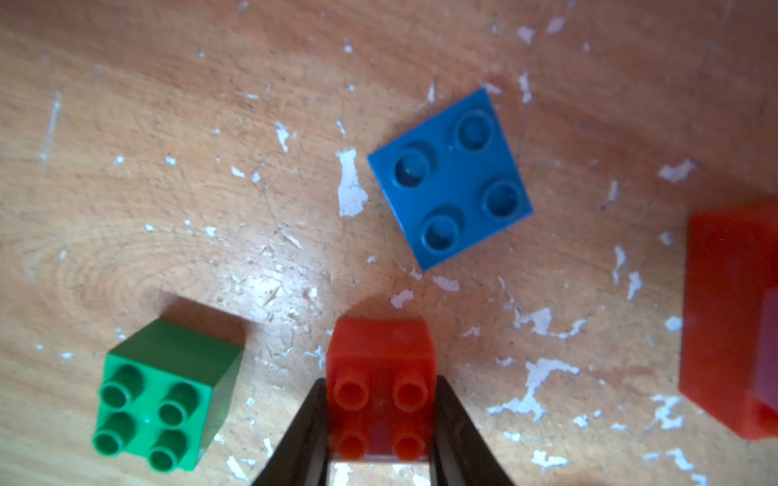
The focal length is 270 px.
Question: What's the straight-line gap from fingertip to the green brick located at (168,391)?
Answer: About 2.6 inches.

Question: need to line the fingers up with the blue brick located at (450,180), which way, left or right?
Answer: Right.

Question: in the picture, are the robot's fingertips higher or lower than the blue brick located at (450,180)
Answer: Lower.

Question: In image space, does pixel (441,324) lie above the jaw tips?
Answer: Yes.

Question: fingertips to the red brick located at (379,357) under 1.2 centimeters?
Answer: No.

